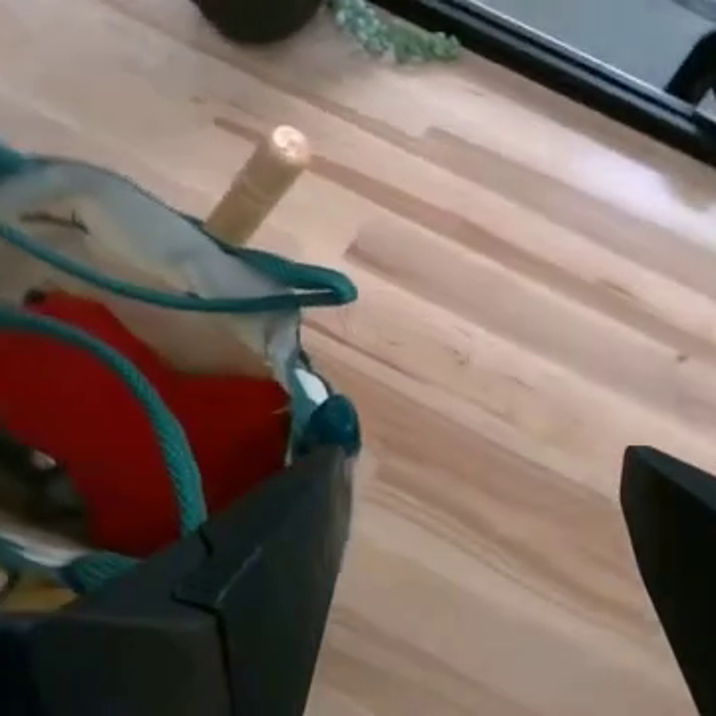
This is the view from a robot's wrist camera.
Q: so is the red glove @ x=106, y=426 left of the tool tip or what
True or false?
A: True
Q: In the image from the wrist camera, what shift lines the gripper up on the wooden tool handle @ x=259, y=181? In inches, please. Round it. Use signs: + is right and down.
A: -3, -1
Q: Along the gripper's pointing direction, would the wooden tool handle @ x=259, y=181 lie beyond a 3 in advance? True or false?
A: True
